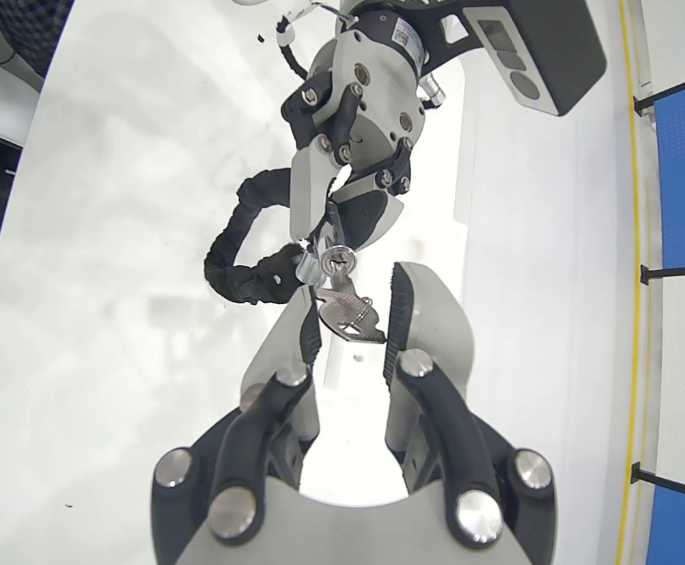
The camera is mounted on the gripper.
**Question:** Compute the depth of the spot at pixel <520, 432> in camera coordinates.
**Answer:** 60.4 inches.

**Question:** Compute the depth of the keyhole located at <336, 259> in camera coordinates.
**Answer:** 6.4 inches.

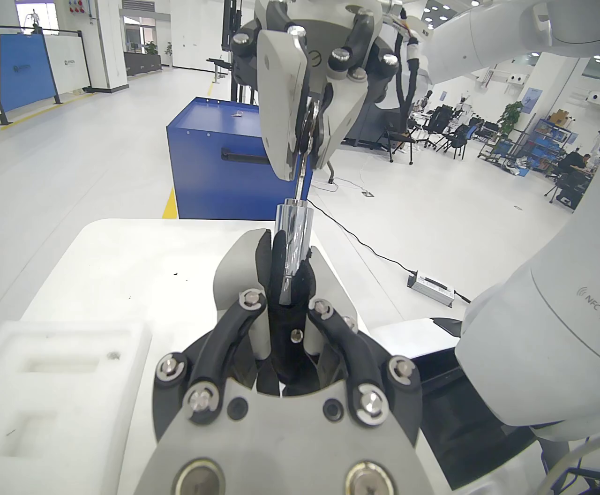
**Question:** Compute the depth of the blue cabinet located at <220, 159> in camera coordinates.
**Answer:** 24.1 inches.

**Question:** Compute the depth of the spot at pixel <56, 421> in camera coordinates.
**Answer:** 8.8 inches.

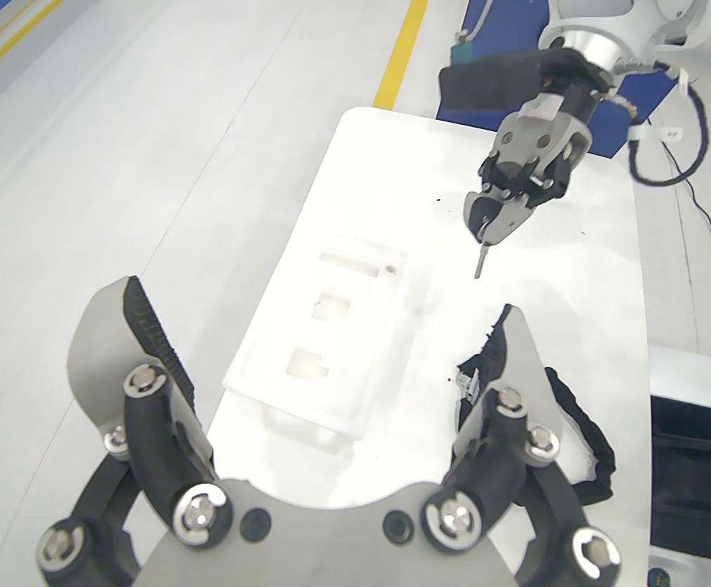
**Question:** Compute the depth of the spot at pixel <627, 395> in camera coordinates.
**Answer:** 19.6 inches.

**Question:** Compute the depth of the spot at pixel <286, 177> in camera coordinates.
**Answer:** 54.6 inches.

